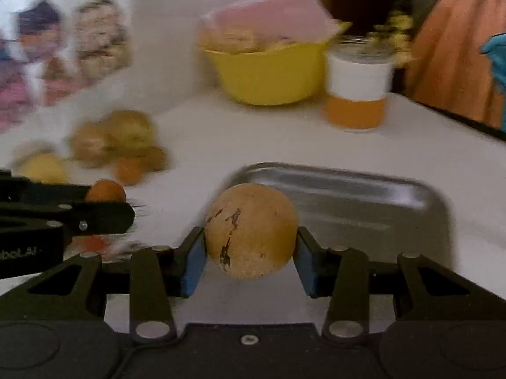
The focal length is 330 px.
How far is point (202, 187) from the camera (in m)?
0.326
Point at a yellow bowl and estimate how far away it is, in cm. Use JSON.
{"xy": [289, 74], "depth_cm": 40.4}
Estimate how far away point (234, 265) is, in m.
0.119
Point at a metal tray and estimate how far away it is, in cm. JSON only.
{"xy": [384, 216], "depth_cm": 26.9}
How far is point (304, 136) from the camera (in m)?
0.397
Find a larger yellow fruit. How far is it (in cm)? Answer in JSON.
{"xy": [252, 220], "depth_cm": 12.0}
